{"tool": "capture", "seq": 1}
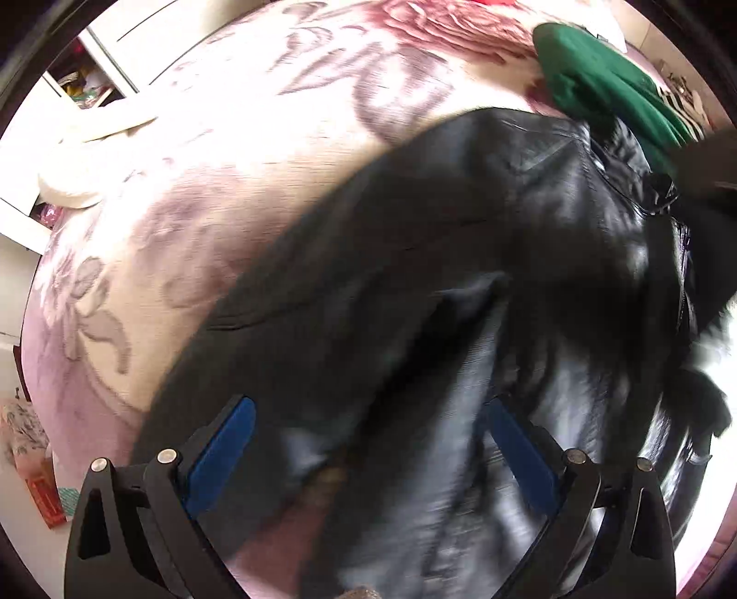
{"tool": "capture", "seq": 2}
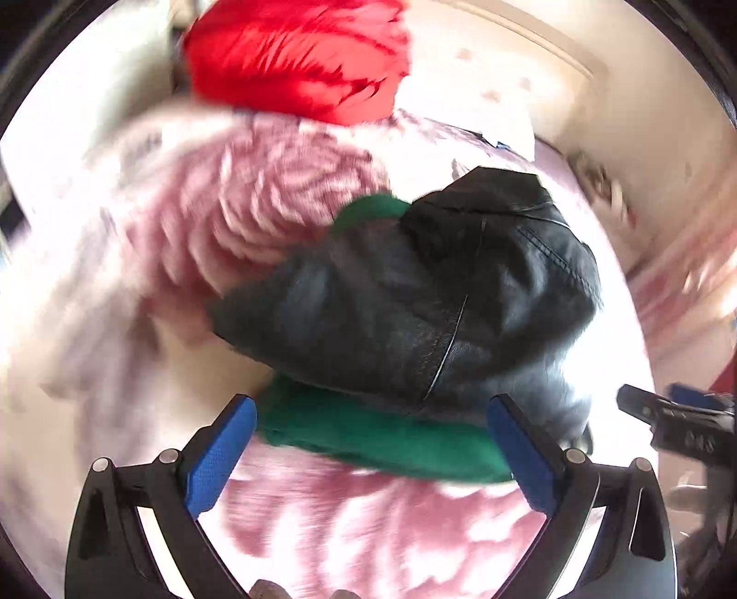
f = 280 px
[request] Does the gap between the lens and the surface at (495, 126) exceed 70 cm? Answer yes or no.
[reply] yes
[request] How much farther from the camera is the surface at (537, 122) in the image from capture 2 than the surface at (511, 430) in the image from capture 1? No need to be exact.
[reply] 94 cm
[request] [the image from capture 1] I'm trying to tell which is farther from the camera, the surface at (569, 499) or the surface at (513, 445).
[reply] the surface at (513, 445)
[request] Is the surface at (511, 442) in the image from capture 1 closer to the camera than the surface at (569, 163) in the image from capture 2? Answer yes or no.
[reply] yes
